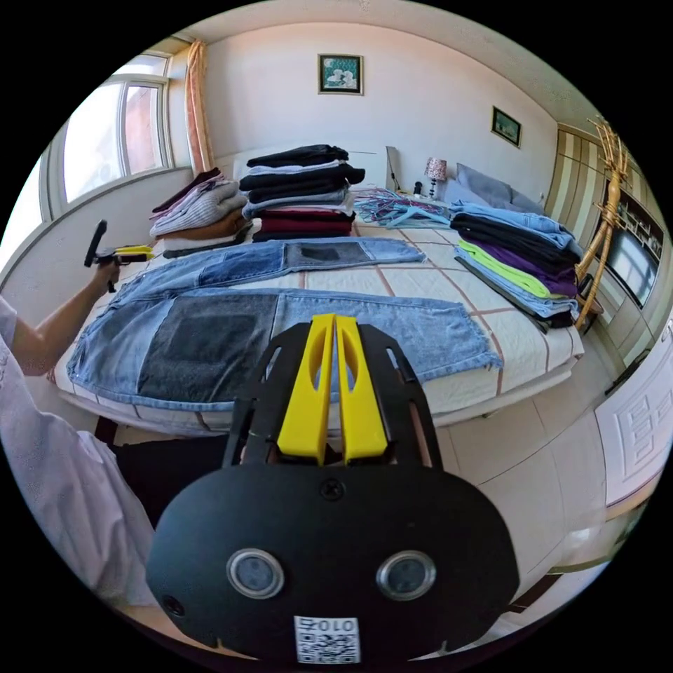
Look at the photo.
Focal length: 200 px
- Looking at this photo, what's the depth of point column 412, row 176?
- I'd say 178.1 centimeters.
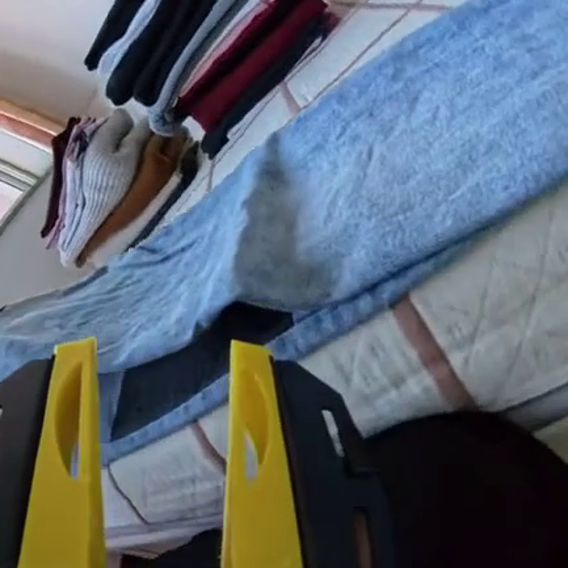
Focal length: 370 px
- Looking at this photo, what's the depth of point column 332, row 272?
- I'd say 25.0 centimeters.
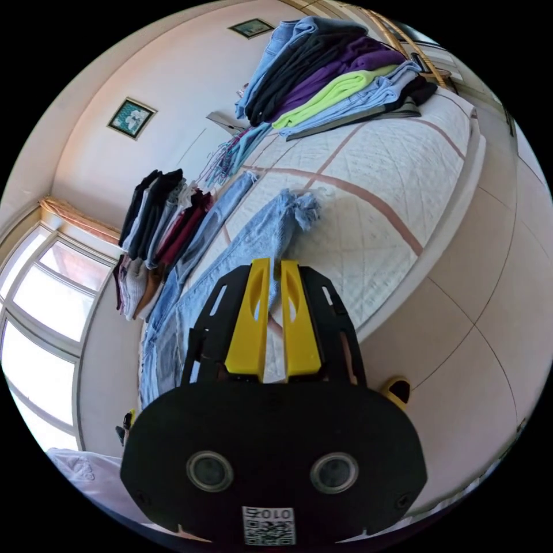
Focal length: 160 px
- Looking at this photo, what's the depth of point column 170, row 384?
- I'd say 34.7 centimeters.
